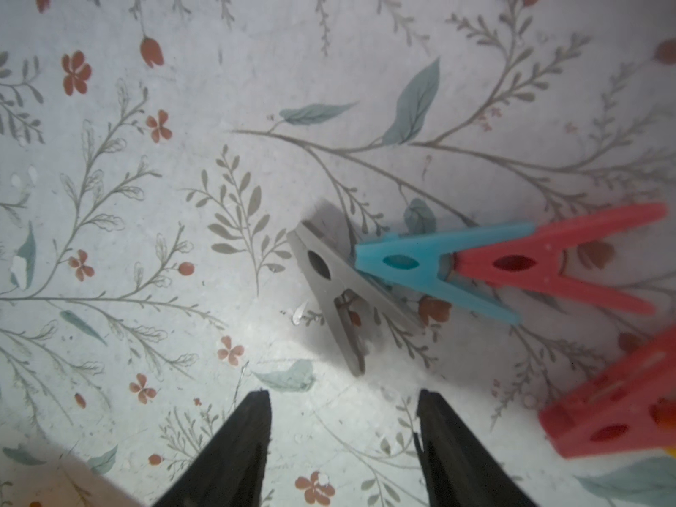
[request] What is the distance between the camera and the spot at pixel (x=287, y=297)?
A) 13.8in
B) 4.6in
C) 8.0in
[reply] B
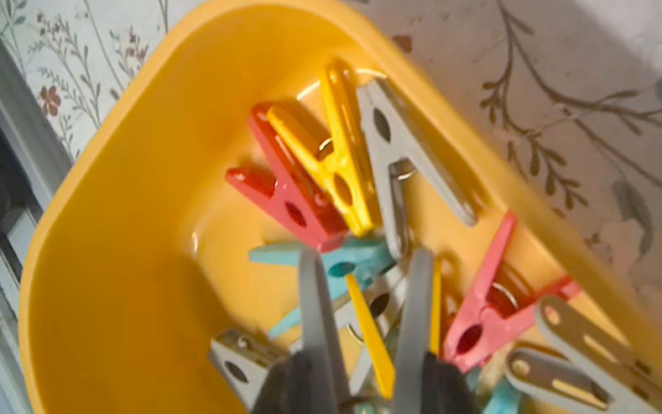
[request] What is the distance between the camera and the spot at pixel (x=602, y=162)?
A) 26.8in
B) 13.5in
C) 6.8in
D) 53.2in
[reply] C
